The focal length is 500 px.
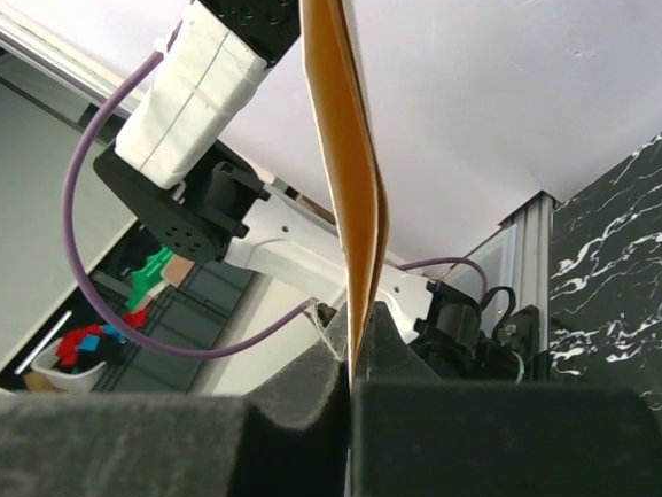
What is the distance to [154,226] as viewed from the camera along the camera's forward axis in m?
0.446

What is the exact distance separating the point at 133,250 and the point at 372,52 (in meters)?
2.415

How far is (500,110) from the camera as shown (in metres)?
0.638

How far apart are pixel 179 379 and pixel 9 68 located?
2.114 meters

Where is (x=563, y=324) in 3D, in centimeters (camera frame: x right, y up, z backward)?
(25.2, -8.2, -51.2)

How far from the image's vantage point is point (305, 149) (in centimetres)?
78.8

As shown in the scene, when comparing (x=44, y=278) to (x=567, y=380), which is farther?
(x=44, y=278)

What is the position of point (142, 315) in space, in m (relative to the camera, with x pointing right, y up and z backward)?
(-0.895, -0.320, -2.504)

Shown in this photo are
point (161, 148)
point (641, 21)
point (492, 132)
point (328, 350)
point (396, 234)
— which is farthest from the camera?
point (396, 234)

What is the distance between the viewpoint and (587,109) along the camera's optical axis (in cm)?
59.6

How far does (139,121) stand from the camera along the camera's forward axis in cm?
37.8

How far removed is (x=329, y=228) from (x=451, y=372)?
18.2 centimetres

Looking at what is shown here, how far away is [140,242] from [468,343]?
102.61 inches

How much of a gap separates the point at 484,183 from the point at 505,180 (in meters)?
0.031

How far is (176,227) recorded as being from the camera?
0.439m

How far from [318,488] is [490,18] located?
61.8 cm

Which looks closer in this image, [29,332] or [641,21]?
[641,21]

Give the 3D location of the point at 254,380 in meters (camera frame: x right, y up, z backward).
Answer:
(-0.383, -0.672, -2.589)

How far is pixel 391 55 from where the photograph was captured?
63.7cm

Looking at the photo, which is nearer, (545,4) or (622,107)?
(545,4)

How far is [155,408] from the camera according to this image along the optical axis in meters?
0.034

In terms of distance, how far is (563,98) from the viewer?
596 millimetres

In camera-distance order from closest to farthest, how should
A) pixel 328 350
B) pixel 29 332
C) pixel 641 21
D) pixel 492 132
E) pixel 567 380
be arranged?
1. pixel 328 350
2. pixel 567 380
3. pixel 641 21
4. pixel 492 132
5. pixel 29 332
